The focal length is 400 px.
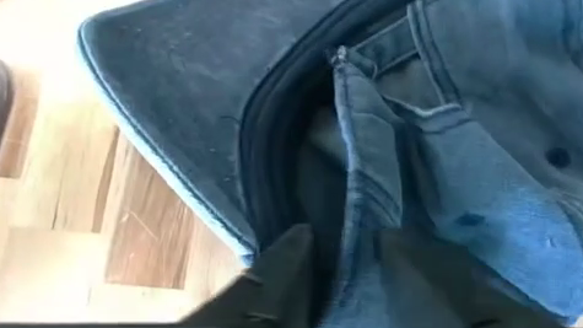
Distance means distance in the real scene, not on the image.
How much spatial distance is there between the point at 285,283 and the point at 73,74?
200 mm

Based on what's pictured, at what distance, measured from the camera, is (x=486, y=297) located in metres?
0.065

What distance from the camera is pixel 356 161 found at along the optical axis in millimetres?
112

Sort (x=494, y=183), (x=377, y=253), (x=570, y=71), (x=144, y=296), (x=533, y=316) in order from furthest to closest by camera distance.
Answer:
1. (x=144, y=296)
2. (x=570, y=71)
3. (x=494, y=183)
4. (x=377, y=253)
5. (x=533, y=316)

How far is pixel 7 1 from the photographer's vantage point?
0.238m

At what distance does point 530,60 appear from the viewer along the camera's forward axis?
15.9 cm

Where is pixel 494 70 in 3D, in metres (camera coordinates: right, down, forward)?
(0.084, -0.039, 0.160)

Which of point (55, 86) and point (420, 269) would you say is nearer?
point (420, 269)

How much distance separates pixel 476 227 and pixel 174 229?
0.132 m

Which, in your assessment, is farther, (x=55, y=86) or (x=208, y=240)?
(x=55, y=86)

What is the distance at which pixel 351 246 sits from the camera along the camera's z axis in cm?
10.0

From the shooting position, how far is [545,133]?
151 mm

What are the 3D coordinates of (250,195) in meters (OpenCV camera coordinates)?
(-0.013, 0.010, 0.130)

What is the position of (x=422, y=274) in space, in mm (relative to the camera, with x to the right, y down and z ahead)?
(25, 21, 74)

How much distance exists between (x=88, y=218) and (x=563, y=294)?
0.202 metres

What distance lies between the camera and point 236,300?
0.065m

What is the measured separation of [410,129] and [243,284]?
0.090 metres

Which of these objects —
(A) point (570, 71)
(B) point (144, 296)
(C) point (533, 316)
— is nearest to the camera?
(C) point (533, 316)

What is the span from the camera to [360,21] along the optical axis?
17.4 cm

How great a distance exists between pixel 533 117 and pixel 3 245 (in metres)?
0.249

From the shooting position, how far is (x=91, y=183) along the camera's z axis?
0.662ft

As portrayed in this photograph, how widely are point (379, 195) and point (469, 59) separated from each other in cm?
8.9

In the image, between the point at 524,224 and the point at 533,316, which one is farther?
the point at 524,224
